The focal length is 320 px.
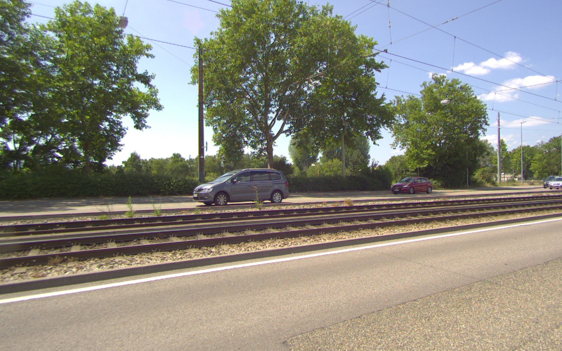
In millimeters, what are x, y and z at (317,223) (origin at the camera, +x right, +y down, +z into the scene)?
(1101, 1395, 9828)

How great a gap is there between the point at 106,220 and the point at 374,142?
32247mm

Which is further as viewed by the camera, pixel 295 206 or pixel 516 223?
pixel 295 206

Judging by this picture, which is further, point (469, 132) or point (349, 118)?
point (469, 132)

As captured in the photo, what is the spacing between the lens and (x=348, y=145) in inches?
1512

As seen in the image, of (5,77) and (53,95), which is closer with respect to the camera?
(53,95)

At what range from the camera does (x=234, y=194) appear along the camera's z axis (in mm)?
14875

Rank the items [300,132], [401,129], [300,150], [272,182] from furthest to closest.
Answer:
[401,129], [300,150], [300,132], [272,182]

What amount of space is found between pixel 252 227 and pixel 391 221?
13.7ft

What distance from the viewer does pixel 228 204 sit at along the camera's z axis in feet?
43.1

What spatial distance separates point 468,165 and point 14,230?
54.3 m

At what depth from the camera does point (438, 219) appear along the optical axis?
10.6 m

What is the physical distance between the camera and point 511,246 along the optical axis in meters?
6.69

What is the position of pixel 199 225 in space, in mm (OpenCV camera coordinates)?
(-2059, 1220, 8104)

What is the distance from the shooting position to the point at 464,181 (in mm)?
48393

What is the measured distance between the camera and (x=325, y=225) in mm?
8339

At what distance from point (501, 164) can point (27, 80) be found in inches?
2734

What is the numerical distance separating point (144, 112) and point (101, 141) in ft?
19.5

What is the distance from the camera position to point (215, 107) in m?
32.4

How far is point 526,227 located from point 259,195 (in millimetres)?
10042

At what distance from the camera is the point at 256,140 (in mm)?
28832

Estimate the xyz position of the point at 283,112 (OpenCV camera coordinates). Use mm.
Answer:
(228, -6045, 32421)

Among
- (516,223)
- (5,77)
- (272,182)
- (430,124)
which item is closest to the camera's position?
(516,223)
